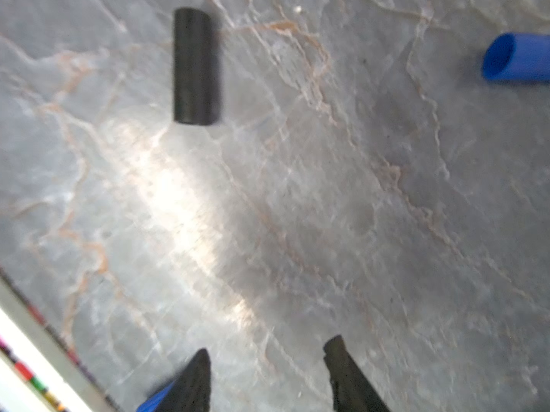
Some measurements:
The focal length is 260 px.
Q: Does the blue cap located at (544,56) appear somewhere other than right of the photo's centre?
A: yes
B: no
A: B
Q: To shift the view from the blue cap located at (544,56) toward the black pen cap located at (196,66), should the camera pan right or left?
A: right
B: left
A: B
